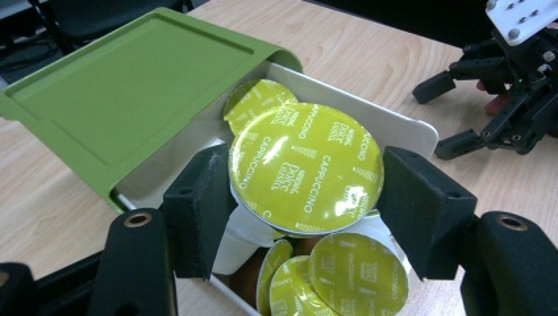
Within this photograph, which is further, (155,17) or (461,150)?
(461,150)

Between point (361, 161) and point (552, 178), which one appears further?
point (552, 178)

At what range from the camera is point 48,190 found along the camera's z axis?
0.286 metres

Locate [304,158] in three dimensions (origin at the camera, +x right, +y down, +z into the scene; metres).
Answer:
(0.008, 0.000, 0.095)

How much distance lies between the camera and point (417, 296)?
211mm

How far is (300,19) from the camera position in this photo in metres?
0.463

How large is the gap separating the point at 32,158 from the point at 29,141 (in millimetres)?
31

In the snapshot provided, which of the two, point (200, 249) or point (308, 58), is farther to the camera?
point (308, 58)

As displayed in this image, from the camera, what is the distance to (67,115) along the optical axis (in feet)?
0.542

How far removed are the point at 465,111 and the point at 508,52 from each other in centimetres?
9.2

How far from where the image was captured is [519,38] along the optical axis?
207mm

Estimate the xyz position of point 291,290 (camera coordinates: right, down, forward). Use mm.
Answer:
(7, 75, 162)

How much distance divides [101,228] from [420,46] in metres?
0.447

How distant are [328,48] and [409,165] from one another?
0.364 meters

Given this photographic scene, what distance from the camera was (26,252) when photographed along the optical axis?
0.248 meters

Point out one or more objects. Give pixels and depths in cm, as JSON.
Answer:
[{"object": "white box", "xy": [402, 124], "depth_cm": 17.0}]

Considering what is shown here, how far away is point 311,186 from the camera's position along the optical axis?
9.1 cm

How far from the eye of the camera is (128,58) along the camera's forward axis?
200mm
